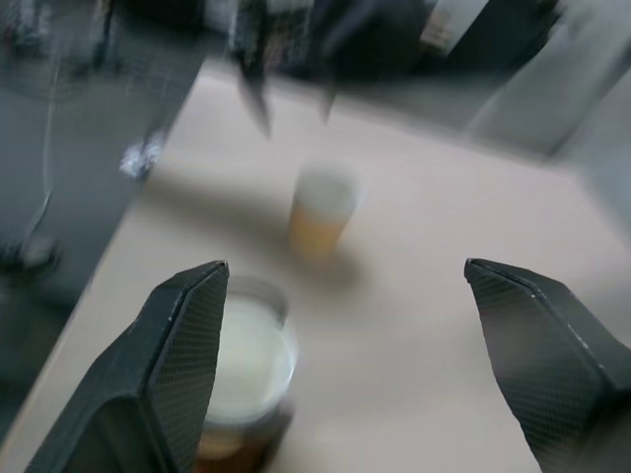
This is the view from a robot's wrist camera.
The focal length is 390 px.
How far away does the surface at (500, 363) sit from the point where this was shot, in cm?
8.5 cm

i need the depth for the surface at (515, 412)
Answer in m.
0.080 m

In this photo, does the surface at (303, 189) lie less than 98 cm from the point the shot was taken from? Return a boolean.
true

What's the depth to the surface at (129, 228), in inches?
15.1 in

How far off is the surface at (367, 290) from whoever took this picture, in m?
0.404 m

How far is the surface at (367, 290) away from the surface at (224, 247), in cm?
15.3 cm

